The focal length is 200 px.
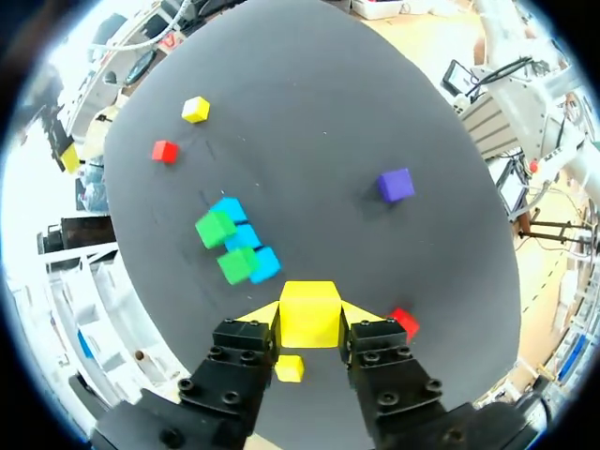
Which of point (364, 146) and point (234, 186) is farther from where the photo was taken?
point (234, 186)

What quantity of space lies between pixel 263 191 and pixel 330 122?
0.12 meters

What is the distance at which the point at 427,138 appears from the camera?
204mm

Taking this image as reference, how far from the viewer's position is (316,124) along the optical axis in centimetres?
22.3

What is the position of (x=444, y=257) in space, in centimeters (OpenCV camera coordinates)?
(17.6, 3.6, 21.1)

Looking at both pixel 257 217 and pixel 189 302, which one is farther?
pixel 189 302

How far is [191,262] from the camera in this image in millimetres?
262

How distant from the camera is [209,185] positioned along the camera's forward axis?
0.25 m

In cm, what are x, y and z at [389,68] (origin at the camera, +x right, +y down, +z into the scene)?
(11.8, -23.7, 20.1)

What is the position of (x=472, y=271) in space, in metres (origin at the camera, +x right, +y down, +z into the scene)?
(0.231, 0.060, 0.204)

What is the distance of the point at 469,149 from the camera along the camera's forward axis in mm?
194

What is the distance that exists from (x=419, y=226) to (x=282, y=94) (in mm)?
251

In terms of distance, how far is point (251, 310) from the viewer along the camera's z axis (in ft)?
0.83

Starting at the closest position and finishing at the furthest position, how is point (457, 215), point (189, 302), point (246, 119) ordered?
point (457, 215) < point (246, 119) < point (189, 302)

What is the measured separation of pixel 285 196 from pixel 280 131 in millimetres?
86

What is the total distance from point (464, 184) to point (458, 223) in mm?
55

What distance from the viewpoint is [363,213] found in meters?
0.22

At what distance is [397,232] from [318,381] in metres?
0.26

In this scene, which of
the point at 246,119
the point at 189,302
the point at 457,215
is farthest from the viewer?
the point at 189,302

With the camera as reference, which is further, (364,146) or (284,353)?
(284,353)

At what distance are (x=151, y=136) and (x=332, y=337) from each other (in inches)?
17.32

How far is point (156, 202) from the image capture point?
0.27 meters

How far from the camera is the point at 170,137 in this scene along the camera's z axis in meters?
0.26
